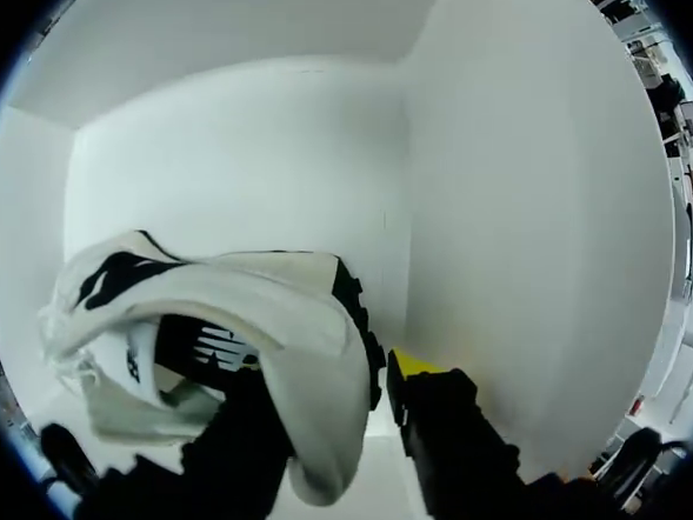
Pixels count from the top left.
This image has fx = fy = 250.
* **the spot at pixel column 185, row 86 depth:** 130 millimetres.
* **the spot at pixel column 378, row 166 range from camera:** 144 millimetres.
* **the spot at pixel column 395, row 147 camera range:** 144 millimetres.
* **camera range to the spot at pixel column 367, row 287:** 152 millimetres.
